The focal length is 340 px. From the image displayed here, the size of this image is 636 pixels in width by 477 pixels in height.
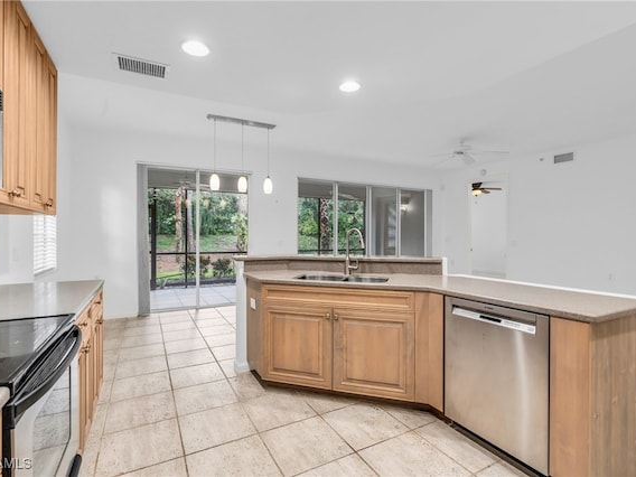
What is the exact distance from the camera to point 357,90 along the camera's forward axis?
314cm

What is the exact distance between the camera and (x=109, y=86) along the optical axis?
137 inches

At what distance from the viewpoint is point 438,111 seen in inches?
171

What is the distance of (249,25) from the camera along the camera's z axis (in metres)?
2.17

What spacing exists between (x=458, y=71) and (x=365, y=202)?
4855 mm

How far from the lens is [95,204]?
4.89m

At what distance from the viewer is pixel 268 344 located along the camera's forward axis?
2.73 metres

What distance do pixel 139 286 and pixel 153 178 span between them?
1.88m

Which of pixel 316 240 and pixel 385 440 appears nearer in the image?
pixel 385 440

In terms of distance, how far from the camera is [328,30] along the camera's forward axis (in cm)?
224

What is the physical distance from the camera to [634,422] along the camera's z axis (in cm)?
173

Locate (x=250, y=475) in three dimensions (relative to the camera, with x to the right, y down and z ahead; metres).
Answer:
(-0.36, 1.25, 1.78)

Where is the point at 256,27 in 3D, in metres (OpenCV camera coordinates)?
(-0.40, -1.38, 2.20)

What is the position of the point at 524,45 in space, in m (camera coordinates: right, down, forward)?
(1.46, -1.36, 2.41)

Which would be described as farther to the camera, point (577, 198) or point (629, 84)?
point (577, 198)

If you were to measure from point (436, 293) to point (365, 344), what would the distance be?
63 cm

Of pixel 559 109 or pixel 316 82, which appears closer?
pixel 316 82

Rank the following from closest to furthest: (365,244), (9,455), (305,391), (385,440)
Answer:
(9,455) → (385,440) → (305,391) → (365,244)

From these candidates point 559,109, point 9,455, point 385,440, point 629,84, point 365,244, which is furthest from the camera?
point 365,244

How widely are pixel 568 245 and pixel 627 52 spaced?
13.9ft

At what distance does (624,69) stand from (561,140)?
9.08 feet

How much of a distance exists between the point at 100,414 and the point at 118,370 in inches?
33.0

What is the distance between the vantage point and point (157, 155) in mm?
5282
